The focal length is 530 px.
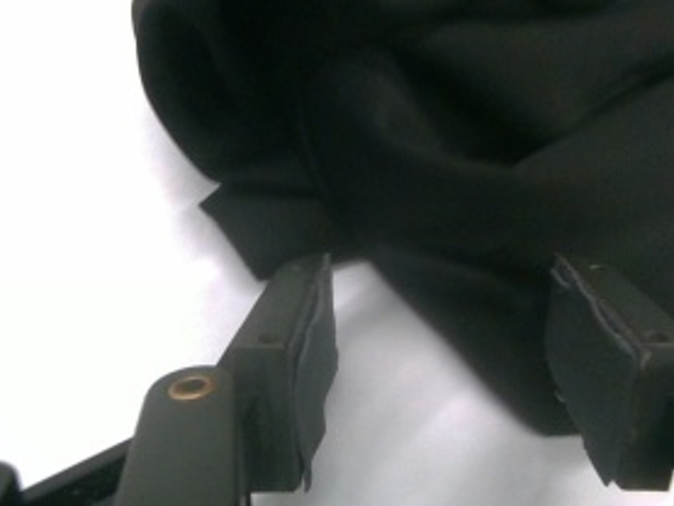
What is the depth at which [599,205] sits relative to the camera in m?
0.11

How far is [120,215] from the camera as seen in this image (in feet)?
0.41

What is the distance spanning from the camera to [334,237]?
4.26 inches

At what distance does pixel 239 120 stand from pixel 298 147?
0.042 feet

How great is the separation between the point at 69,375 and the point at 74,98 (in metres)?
0.07

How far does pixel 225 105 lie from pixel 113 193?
40 millimetres

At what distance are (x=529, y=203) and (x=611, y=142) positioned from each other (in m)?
0.03

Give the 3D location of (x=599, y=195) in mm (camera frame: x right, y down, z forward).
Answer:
(58, -13, 111)

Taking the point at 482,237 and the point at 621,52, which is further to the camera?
the point at 621,52

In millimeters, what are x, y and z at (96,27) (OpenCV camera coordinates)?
(-65, -62, 151)

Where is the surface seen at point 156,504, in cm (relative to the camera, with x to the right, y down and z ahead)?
(-1.6, 2.3, 4.9)

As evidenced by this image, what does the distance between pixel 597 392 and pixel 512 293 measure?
0.100 feet

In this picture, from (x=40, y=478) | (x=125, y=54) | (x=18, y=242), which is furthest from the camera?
(x=125, y=54)

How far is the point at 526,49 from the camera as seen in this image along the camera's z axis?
122 millimetres

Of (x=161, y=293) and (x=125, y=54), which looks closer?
(x=161, y=293)

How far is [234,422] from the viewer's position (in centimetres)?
6.0

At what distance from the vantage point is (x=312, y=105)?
112mm

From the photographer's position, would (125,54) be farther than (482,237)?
Yes

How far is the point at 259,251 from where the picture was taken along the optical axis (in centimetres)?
10.4

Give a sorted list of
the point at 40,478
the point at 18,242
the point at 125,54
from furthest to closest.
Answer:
1. the point at 125,54
2. the point at 18,242
3. the point at 40,478

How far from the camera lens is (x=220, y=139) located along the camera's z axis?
0.358ft

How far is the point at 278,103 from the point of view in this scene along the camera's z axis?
4.43 inches
